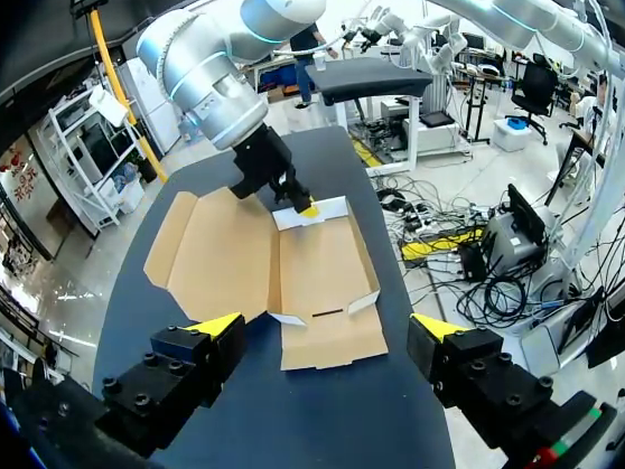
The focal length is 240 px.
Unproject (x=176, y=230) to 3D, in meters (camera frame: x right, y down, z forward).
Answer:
(-0.206, -0.006, 0.316)

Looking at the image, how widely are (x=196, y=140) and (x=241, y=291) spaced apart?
384.8 cm

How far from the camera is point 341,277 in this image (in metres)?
0.355

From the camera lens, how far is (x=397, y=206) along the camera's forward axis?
56.26 inches

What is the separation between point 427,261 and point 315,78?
4.358ft

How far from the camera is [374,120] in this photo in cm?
200.0

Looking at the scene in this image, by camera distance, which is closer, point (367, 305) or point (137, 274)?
point (367, 305)

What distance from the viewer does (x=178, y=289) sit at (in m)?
0.269

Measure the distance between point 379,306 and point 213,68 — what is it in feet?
1.278

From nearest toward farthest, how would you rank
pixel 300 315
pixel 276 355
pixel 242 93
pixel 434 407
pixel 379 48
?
pixel 434 407
pixel 242 93
pixel 276 355
pixel 300 315
pixel 379 48

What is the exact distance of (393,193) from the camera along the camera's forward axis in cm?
153.5

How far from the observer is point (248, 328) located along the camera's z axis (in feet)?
1.085

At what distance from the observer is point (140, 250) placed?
0.524m

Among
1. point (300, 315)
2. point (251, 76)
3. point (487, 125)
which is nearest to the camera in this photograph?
point (300, 315)

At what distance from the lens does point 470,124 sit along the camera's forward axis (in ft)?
6.378

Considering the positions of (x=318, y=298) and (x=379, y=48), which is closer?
(x=318, y=298)

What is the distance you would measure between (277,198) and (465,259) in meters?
1.037

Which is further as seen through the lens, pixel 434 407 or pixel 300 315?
pixel 300 315

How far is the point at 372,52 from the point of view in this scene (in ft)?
9.636

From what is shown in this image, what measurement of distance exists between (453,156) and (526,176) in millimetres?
762

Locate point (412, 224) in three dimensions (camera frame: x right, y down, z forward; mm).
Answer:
(582, -59, 1292)

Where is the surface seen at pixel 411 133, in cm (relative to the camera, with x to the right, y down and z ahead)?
(68.0, -70.4, 143.4)

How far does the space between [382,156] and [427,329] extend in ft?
6.233
